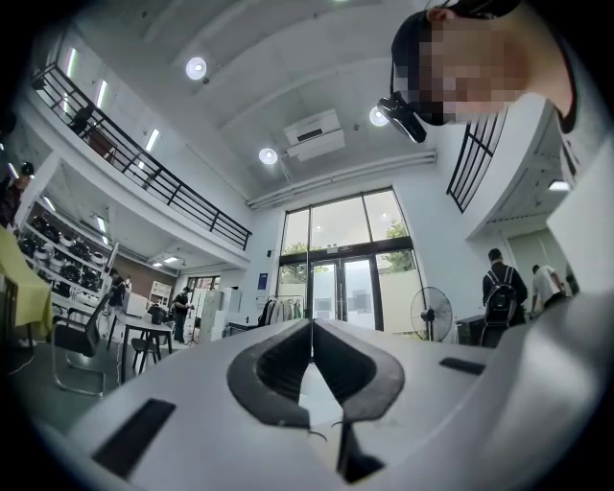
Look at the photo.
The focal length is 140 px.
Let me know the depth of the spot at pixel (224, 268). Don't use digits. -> Four hundred seventy-seven centimetres
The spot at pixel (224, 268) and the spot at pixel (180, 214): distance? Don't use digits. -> Two hundred sixty-seven centimetres
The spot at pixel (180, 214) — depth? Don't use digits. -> Two hundred sixty-one centimetres
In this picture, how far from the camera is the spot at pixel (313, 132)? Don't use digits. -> Two hundred eighty-one centimetres
